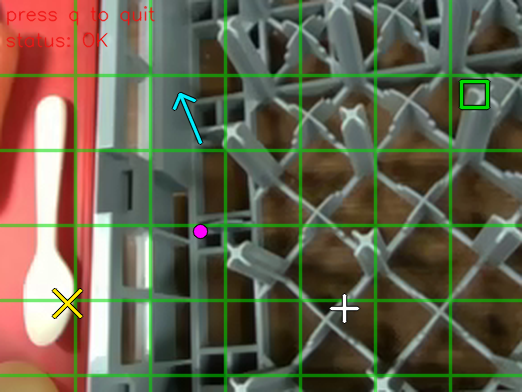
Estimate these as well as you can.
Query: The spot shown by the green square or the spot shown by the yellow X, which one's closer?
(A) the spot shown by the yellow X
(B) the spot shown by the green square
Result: (B)
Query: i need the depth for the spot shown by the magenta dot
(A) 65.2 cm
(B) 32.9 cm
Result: (B)
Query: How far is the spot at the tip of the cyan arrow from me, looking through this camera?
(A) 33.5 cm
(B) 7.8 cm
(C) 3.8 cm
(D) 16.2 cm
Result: (A)
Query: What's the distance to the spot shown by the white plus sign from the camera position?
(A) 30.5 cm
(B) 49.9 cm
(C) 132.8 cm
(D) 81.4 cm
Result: (A)
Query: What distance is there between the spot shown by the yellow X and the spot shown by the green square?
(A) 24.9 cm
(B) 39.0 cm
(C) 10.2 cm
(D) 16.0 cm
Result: (A)
